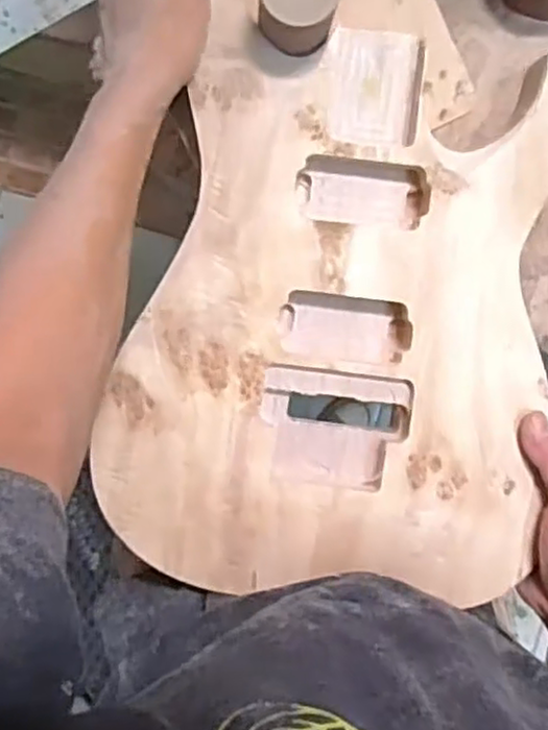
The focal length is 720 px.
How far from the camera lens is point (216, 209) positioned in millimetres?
458

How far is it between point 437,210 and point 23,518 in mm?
312

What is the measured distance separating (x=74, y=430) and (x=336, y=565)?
215mm

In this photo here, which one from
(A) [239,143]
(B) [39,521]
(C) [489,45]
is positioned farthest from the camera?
(C) [489,45]

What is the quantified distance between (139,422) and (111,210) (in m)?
0.150

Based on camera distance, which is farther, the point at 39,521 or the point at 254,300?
the point at 254,300

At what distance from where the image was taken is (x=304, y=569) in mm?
487

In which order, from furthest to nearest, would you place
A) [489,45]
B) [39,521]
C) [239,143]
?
[489,45] → [239,143] → [39,521]

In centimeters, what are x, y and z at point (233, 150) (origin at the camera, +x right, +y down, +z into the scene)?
(-2.7, -13.8, 45.4)

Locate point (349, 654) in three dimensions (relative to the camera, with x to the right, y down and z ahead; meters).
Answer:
(0.032, 0.126, 0.335)

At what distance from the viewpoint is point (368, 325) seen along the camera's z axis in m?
0.486

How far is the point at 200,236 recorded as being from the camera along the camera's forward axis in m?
0.459

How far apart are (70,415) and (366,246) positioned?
0.216m

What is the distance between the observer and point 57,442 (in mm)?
340

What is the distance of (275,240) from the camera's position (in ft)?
1.504

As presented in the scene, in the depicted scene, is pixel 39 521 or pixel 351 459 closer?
pixel 39 521

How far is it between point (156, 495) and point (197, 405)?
6.7 centimetres

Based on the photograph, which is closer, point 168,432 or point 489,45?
point 168,432

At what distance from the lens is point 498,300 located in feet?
1.554

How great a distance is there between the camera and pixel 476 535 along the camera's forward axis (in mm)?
490

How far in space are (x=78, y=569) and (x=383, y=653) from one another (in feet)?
0.957

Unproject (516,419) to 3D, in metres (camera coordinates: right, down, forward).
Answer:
(0.153, 0.033, 0.480)

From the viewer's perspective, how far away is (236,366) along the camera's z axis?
465 mm
